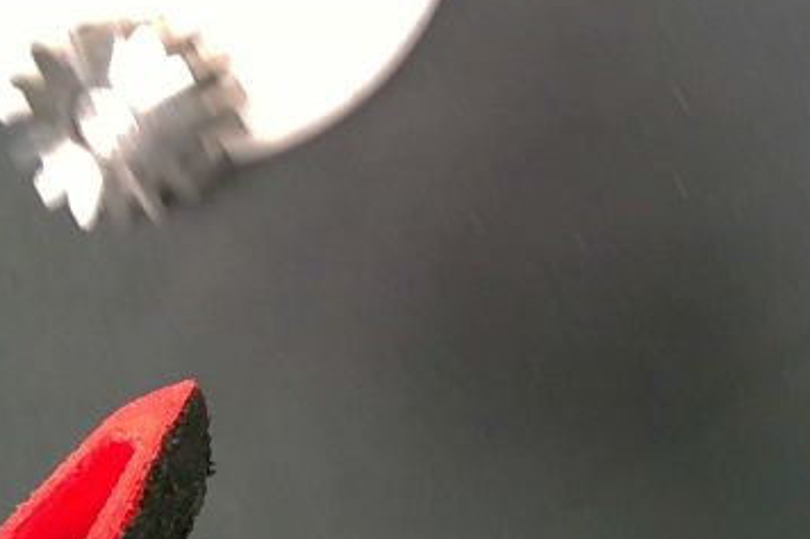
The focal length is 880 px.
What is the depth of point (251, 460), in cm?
23.3
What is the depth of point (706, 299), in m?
0.216
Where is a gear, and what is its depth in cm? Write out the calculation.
Location: (124, 137)
Edges: (10, 126), (240, 126)
Apparent size = 240 - 10 = 230 px
Physical size ≈ 4.7 cm
Distance from the camera = focal length · physical size / apparent size = 880 · 4.7 / 230 = 18.0 cm
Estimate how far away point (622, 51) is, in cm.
19.8
